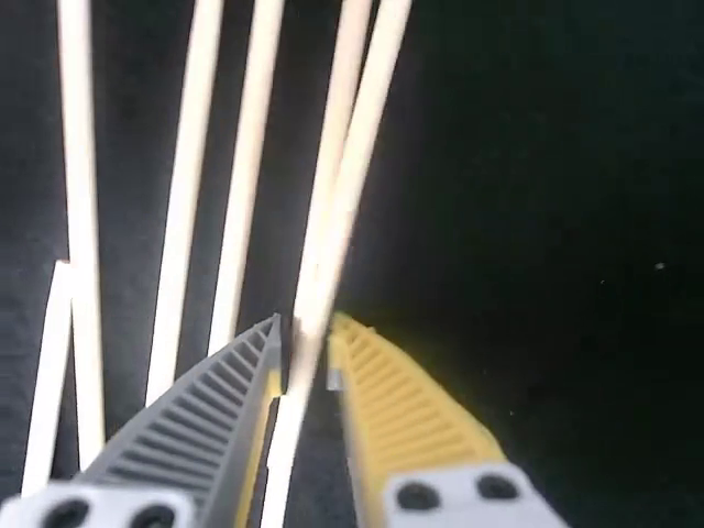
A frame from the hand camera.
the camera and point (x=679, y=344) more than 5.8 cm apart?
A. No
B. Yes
B
